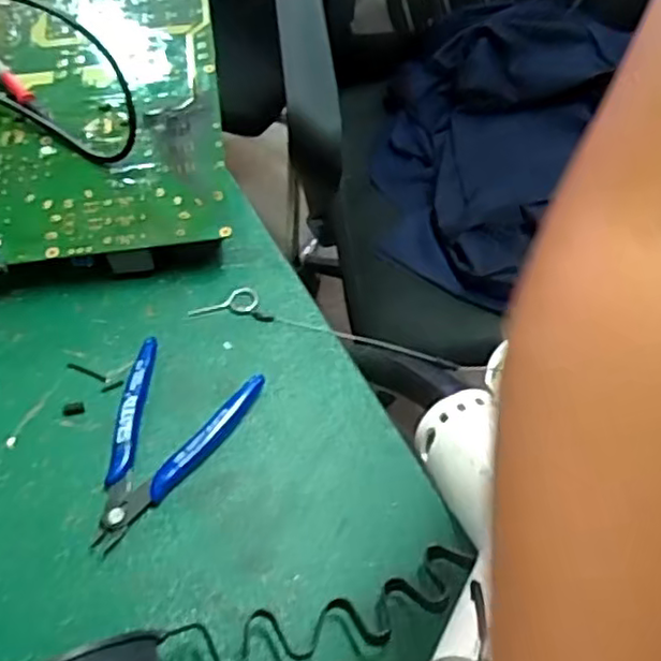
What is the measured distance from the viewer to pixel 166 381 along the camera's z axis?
428mm

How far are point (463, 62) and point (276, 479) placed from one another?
710 mm

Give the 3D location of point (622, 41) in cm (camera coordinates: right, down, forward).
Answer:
(38.4, -38.0, 91.9)

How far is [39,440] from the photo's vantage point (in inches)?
16.06

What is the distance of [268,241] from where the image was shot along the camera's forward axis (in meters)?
0.489

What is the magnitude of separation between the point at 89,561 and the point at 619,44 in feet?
2.907

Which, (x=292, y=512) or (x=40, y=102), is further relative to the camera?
(x=40, y=102)

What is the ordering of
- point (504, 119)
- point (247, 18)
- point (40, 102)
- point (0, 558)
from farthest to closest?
point (247, 18), point (504, 119), point (40, 102), point (0, 558)

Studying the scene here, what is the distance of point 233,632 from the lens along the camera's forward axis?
355 mm

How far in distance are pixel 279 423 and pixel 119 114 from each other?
0.839 ft

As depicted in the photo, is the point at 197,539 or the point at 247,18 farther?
the point at 247,18

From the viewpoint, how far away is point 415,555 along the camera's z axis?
373mm

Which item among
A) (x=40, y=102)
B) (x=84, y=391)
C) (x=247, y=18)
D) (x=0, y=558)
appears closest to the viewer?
(x=0, y=558)

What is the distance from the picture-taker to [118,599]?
0.359 meters

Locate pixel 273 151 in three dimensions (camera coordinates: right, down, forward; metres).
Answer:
(-0.134, -0.417, 1.627)

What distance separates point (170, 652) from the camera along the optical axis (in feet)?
1.147

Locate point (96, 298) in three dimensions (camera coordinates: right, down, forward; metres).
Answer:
(-0.153, -0.021, 0.458)

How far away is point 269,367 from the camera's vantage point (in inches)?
17.11

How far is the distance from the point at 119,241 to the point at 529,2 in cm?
74.9

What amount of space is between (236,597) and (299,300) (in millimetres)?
186

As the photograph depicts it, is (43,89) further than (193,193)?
Yes

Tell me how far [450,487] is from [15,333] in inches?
11.15

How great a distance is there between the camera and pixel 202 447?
39.4 centimetres
